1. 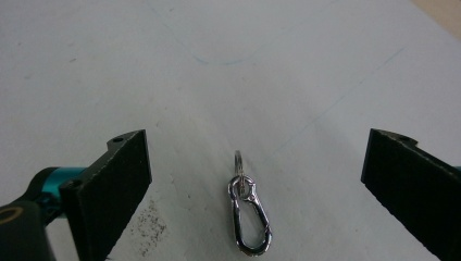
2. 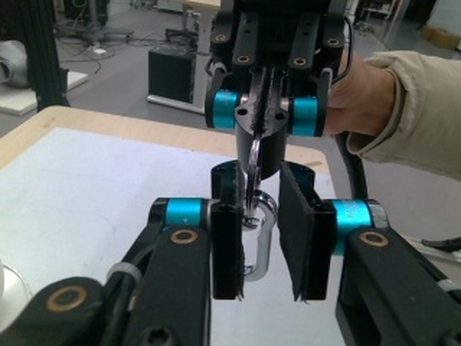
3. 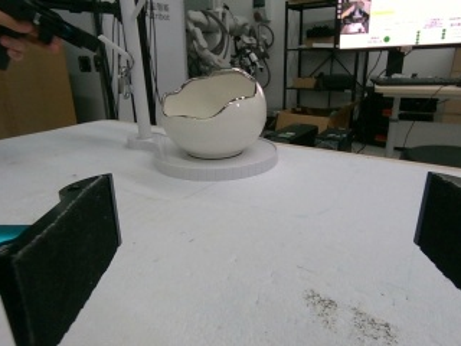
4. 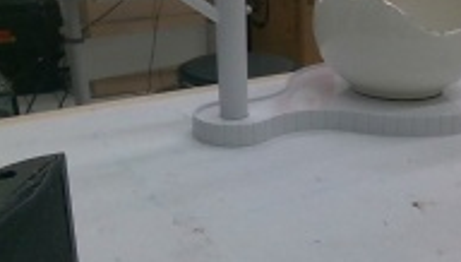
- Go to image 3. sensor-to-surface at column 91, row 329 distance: 16.7 cm
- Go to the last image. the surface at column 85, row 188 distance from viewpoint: 30.1 cm
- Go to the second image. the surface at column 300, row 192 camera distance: 8.8 cm
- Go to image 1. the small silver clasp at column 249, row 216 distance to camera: 23.9 cm
